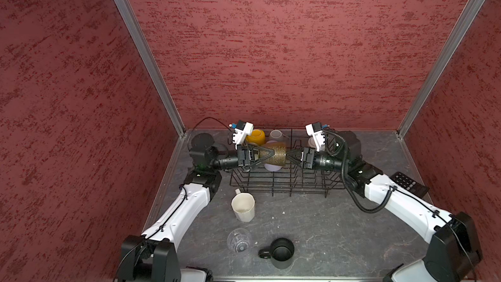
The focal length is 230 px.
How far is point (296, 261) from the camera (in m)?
0.825
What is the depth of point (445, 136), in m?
0.963
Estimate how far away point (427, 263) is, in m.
0.492
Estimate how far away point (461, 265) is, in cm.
44.1
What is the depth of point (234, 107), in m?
1.158
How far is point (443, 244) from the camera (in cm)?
43.2
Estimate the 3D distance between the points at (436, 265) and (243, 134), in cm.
55.7
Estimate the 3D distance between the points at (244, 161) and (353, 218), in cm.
55.1
